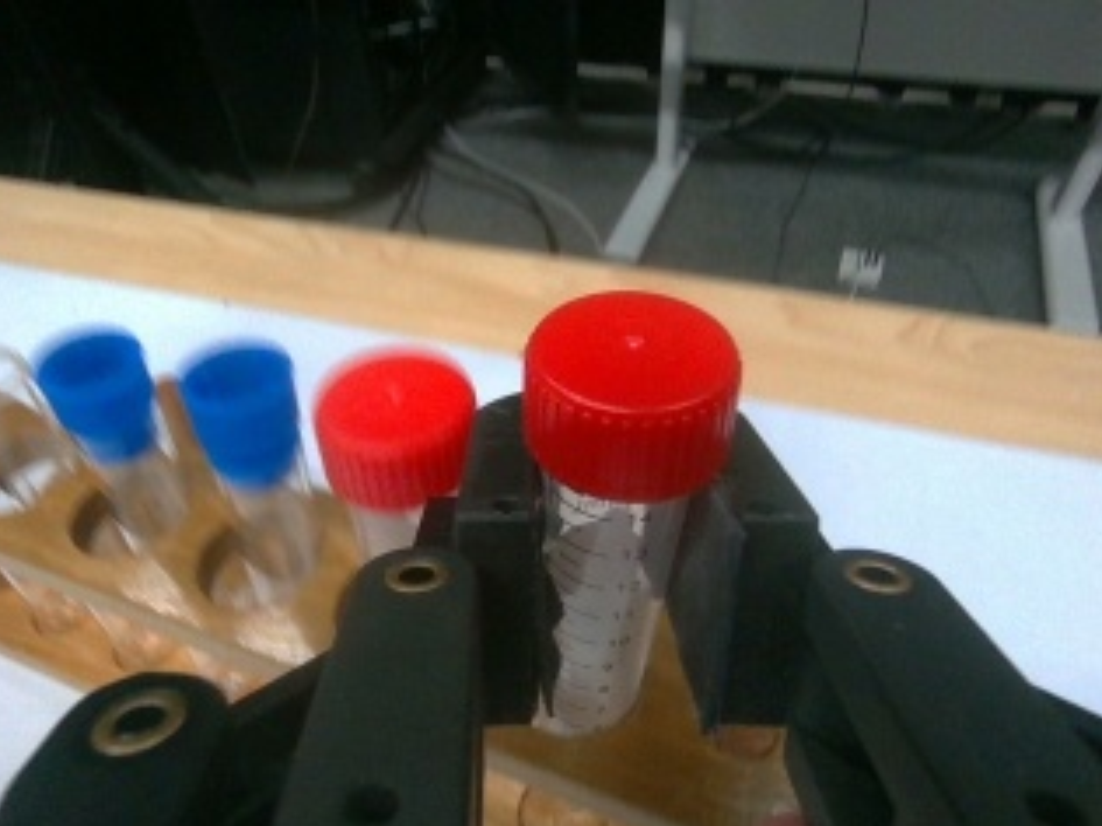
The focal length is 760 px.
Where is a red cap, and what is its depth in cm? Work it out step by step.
Location: (634, 358)
Endpoints: (633, 292), (633, 498)
Size in the image = 498 - 292 = 206 px
Physical size: about 1.8 cm
Depth = focal length * physical size / size in the image = 760 * 1.8 / 206 = 6.6 cm
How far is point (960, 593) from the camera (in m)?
0.22
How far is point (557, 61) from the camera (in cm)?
153.8
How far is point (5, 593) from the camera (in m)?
0.22
